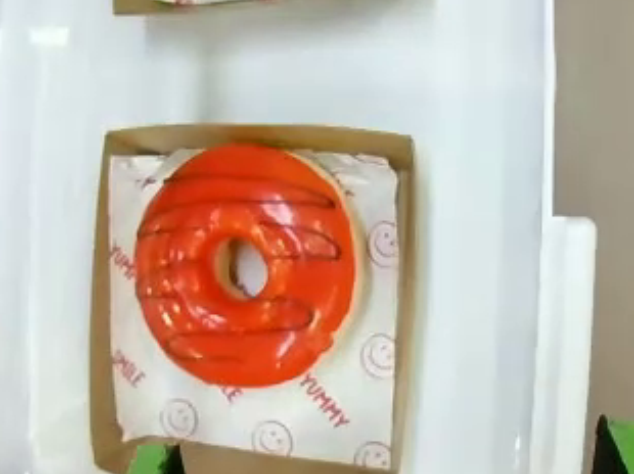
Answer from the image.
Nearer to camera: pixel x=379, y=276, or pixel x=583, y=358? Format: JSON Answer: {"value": "pixel x=583, y=358"}
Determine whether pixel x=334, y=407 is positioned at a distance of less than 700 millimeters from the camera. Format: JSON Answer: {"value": true}
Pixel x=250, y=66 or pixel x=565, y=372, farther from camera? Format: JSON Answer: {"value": "pixel x=250, y=66"}
